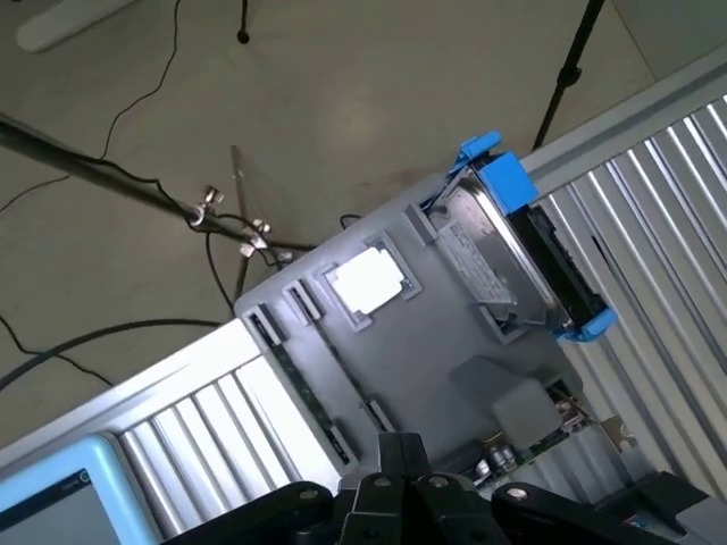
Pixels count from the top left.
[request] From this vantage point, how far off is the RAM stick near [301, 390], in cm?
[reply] 34.6 centimetres
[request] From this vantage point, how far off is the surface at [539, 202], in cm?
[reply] 38.0 centimetres
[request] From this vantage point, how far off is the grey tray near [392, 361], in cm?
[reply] 36.5 centimetres
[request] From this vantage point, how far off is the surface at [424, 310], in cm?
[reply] 36.7 centimetres
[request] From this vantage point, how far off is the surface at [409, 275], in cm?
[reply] 35.8 centimetres
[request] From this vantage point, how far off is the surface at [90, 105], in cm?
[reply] 124.6 centimetres
